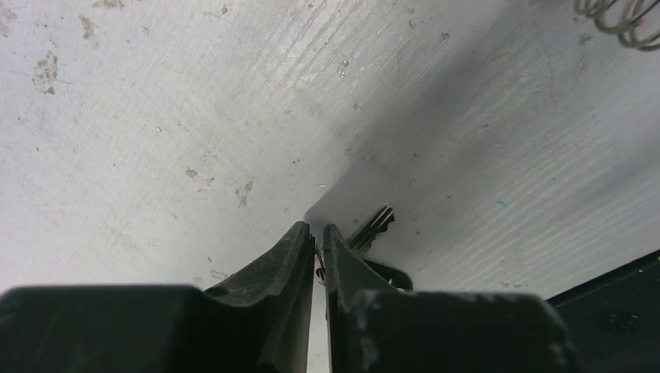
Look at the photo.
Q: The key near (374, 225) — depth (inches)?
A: 5.7
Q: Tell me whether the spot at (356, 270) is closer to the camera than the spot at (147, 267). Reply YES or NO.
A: YES
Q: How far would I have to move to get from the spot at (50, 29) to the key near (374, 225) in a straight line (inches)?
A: 6.1
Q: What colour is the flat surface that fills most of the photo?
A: The surface is a light grey or off-white.
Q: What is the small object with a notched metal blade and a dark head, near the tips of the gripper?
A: A key.
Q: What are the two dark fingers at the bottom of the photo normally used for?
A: Gripping and picking up things.
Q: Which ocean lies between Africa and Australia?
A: The Indian Ocean.
